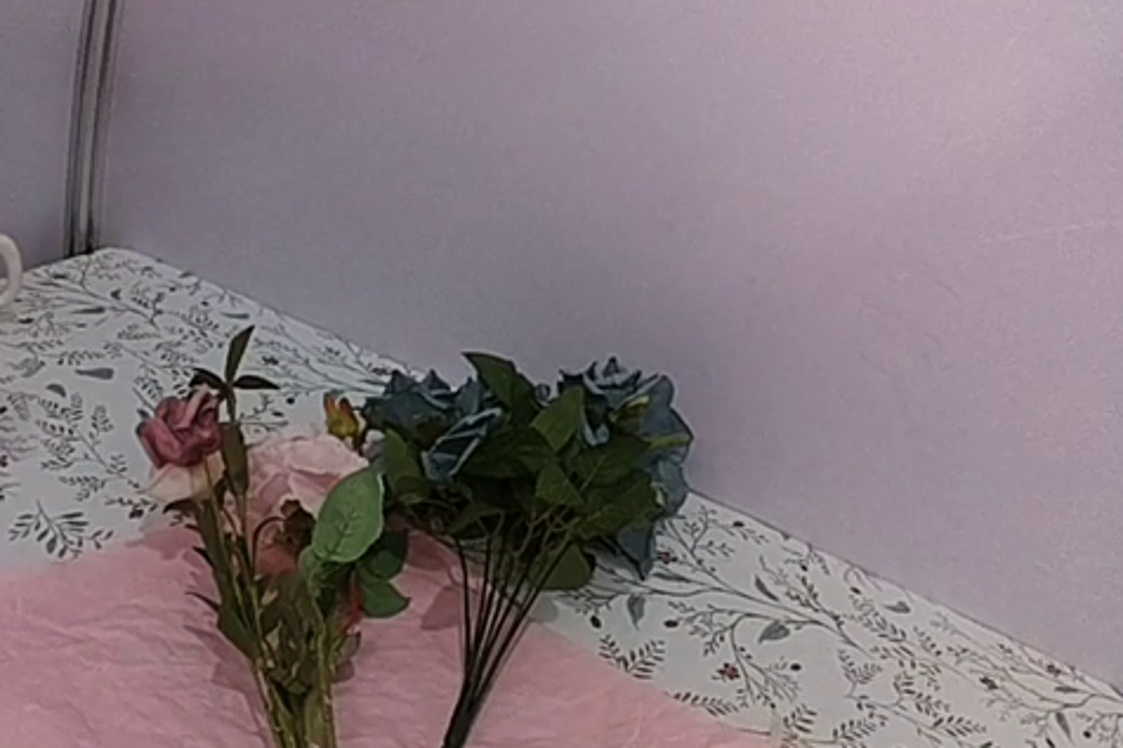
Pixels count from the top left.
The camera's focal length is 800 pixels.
### Suppose the picture is rotated 270 degrees counterclockwise. Is the green leaf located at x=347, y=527 then in the bottom or top half?
Top.

### Would rotating the camera to the left push the green leaf further from the centre of view?
No.

